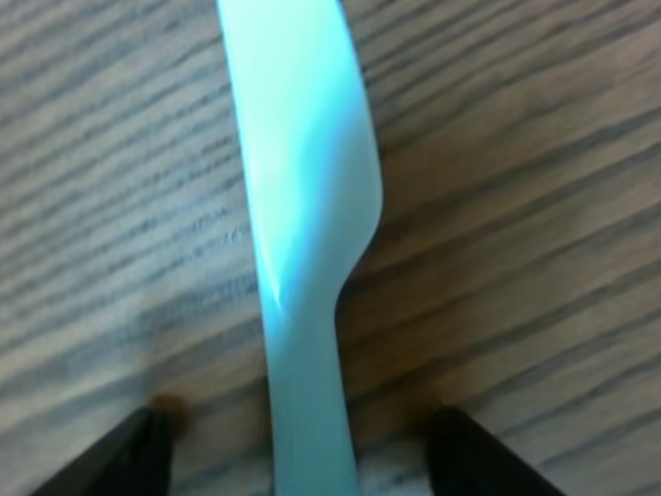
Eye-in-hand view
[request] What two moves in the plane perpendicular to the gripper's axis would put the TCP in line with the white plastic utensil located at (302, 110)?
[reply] Move 0.002 m right and 0.054 m up.
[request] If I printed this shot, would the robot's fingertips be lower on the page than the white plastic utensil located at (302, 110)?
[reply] Yes.
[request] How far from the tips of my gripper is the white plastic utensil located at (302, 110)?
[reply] 0.056 m from the fingertips.
